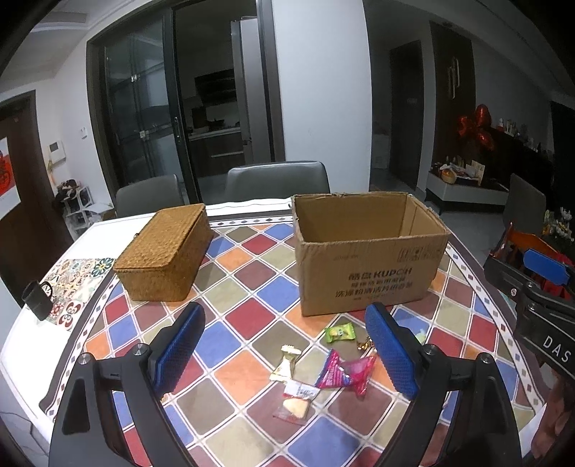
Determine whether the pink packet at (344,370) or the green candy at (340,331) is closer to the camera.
the pink packet
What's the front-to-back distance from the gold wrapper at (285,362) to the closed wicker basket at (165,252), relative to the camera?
approximately 0.100m
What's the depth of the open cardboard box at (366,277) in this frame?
approximately 0.295m
